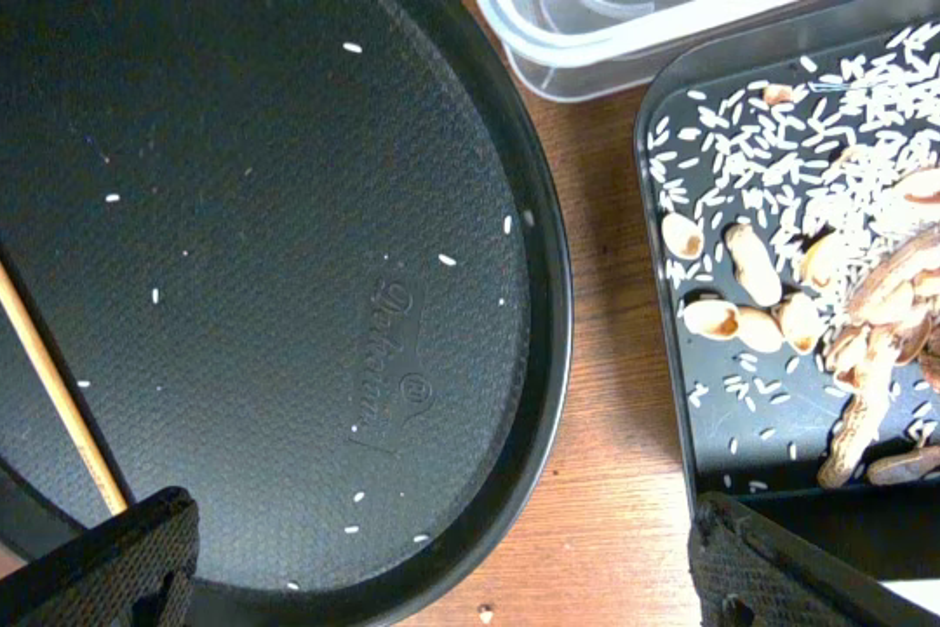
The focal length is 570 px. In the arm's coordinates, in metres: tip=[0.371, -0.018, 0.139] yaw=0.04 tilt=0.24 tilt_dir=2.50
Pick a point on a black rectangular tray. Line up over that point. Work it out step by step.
Black rectangular tray: pixel (888, 525)
Going straight down, the gripper lands at: (508, 304)
Gap right in the picture ≈ 0.145 m
Gap up in the picture ≈ -0.074 m
Picture right, in the arm's axes = (cos(yaw), sin(yaw)) = (cos(0.04), sin(0.04)) = (0.999, 0.040)
Picture up, in the arm's axes = (-sin(yaw), cos(yaw)) = (-0.040, 0.999)
Move = gap right × picture right + gap up × picture up = 0.145 × (0.999, 0.040) + (-0.074) × (-0.040, 0.999) = (0.148, -0.068) m
Target = tip + move = (0.371, -0.018) + (0.148, -0.068) = (0.519, -0.086) m
Distance to move = √(0.148² + (-0.068)²) = 0.163 m
Lined up before the move (within 0.02 m)? 0.163 ≥ 0.02, so no
